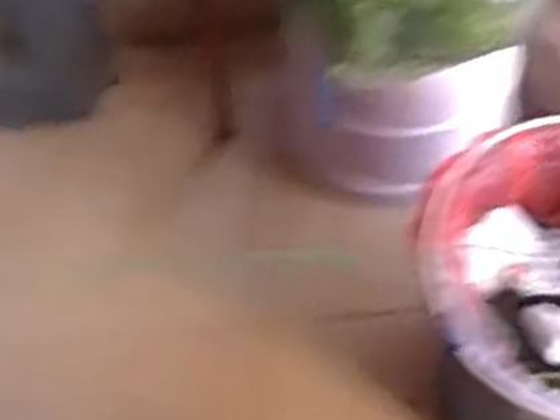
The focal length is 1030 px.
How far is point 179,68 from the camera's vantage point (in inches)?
49.43

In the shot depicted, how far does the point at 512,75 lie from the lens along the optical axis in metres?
1.156

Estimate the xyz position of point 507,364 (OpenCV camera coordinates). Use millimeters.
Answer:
(177, 119, 811)

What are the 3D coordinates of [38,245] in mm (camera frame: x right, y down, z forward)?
(-296, 42, 1286)

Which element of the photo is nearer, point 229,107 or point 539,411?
point 539,411

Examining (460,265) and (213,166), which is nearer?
(460,265)

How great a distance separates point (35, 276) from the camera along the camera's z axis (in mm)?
1271

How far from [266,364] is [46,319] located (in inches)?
10.64

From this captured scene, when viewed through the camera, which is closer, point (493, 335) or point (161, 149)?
point (493, 335)

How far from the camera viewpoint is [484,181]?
0.917 m

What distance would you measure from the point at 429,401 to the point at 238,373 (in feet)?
0.761

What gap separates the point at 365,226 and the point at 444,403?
9.10 inches

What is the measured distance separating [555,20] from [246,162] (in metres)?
0.411

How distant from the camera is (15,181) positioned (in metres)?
1.300

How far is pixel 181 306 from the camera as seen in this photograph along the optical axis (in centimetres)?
126.4

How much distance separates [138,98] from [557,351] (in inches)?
24.45

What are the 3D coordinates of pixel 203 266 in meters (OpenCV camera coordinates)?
(-0.092, 0.068, 1.276)

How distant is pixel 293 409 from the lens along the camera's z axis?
46.19 inches

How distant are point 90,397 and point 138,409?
0.198 feet

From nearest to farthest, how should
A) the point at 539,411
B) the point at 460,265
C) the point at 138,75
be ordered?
the point at 539,411
the point at 460,265
the point at 138,75

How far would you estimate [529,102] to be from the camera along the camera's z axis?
1.257 meters

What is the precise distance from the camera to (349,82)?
3.244 ft

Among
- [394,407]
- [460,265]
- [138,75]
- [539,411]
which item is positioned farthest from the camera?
[138,75]
